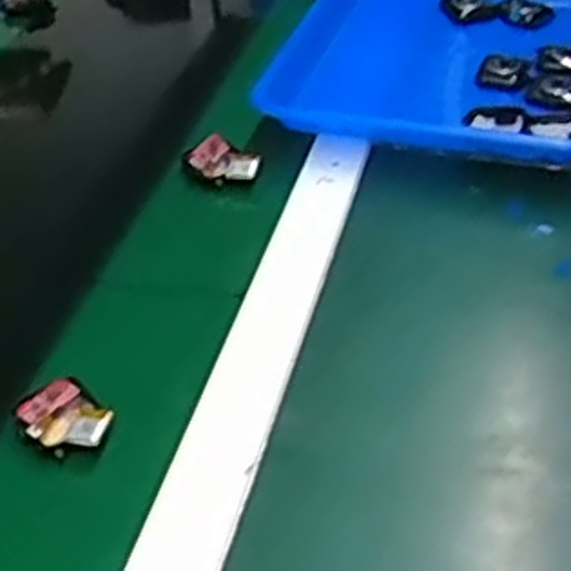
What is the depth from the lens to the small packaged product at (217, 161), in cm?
75.7
